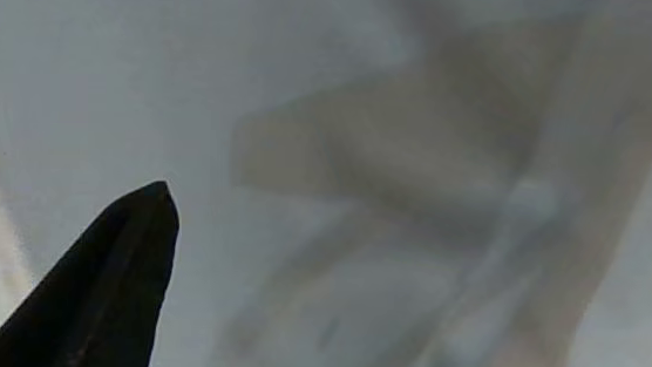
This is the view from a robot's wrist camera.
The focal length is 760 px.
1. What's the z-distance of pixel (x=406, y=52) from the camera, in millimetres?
about 308 mm
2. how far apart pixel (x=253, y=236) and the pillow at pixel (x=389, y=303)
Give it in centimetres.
about 7.9 cm
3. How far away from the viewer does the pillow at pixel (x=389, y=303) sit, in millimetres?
about 324 mm
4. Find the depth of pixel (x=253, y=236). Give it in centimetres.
about 36.6 cm
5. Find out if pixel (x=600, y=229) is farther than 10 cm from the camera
yes
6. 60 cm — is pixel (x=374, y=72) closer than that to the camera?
yes
